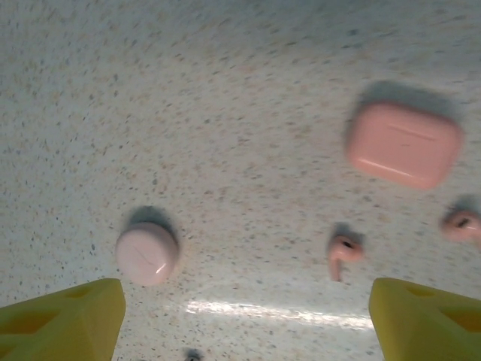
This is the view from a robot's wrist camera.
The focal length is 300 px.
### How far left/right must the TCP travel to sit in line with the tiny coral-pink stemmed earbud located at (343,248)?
right 6.4 centimetres

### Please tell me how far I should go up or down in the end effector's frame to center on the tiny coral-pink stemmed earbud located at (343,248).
down 4.9 centimetres

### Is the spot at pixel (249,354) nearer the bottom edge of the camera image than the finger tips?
yes

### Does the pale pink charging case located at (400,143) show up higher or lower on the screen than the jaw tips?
higher

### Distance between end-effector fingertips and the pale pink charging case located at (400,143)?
12.9 centimetres

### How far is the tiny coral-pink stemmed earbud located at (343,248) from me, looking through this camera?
19.0 centimetres

